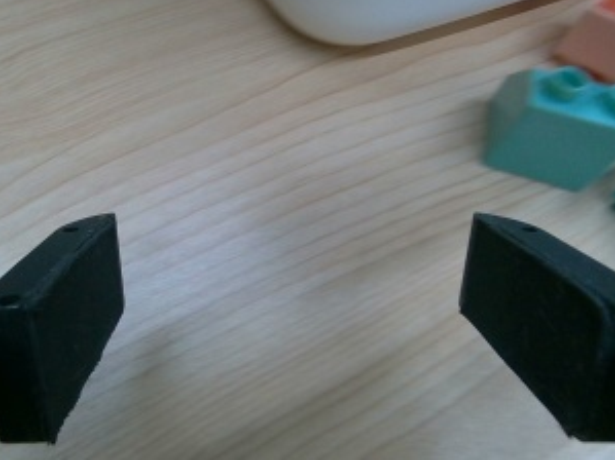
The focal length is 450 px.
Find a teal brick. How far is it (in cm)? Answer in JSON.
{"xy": [568, 122], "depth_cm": 12.4}
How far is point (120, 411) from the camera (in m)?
0.107
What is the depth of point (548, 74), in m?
0.128
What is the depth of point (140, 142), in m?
0.147
